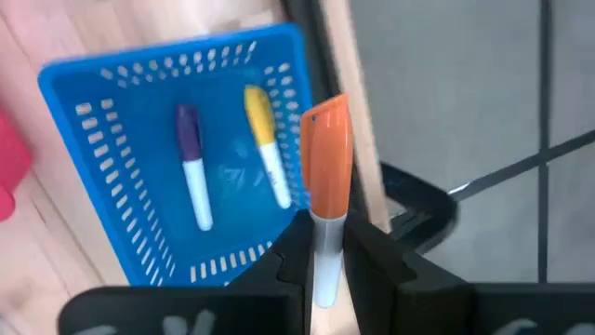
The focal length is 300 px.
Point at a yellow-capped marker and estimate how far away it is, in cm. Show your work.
Pixel: (257, 103)
Endpoints: (252, 85), (283, 208)
Span in pixels = sqrt((283 - 252)^2 + (208 - 85)^2) = 127 px
True span ≈ 8.6 cm
Distance = focal length * true span / span in pixels = 300 * 8.6 / 127 = 20.3 cm
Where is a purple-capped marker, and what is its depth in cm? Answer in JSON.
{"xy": [187, 117], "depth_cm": 18.3}
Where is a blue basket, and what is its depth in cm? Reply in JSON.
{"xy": [112, 93], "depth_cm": 16.8}
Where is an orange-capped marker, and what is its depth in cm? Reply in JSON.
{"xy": [325, 128], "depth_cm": 8.2}
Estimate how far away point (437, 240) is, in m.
0.222
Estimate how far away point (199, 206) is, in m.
0.201
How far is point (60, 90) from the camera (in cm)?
12.5
